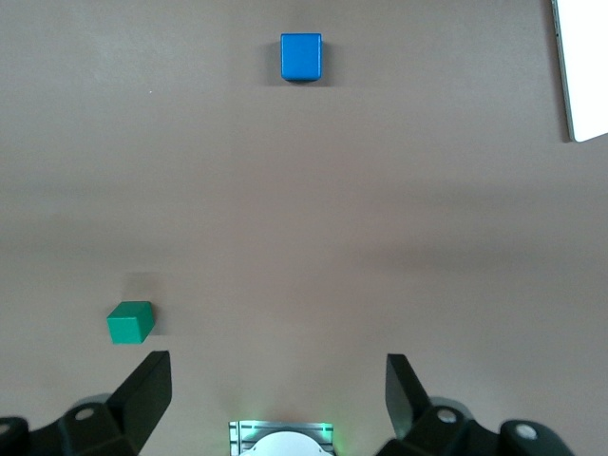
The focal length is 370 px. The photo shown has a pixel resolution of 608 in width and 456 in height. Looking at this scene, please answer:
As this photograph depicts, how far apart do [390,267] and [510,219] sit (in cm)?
19.6

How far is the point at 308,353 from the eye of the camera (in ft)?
2.101

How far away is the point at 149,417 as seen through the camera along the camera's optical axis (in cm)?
13.0

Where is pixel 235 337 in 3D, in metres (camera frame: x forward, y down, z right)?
(0.630, 0.186, -0.122)

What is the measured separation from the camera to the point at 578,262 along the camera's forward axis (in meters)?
0.583

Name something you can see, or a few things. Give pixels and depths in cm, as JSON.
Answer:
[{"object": "blue cube", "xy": [301, 56], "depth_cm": 44.2}, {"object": "white board", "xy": [581, 66], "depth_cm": 48.7}, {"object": "green cube", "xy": [129, 322], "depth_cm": 56.6}]

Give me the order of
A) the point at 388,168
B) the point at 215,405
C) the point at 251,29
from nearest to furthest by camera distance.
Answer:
1. the point at 251,29
2. the point at 388,168
3. the point at 215,405

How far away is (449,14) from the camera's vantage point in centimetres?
47.1

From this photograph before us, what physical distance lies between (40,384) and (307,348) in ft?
1.619

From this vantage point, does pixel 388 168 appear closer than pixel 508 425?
No

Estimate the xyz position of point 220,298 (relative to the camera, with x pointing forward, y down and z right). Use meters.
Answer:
(0.605, 0.114, -0.141)

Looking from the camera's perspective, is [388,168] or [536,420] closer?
[388,168]

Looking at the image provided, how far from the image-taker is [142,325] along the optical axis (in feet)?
1.920

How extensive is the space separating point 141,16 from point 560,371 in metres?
0.874

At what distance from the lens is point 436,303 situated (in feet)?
1.993

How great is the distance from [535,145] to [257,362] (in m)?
0.560

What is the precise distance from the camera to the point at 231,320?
2.031 feet

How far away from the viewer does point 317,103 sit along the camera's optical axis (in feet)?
1.661
